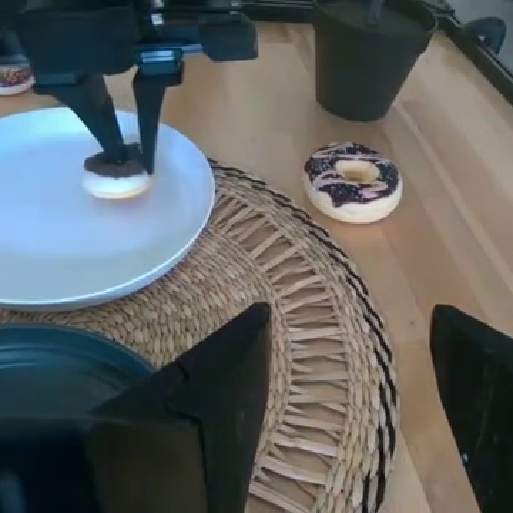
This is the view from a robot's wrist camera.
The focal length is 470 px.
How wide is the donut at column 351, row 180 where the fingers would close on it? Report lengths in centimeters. Close to 7.9 centimeters.
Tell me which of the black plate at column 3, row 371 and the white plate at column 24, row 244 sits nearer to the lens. The black plate is closer.
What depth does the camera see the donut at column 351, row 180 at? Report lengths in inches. Roughly 14.7 inches.
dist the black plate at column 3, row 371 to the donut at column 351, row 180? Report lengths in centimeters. Best guess: 26.3 centimeters.
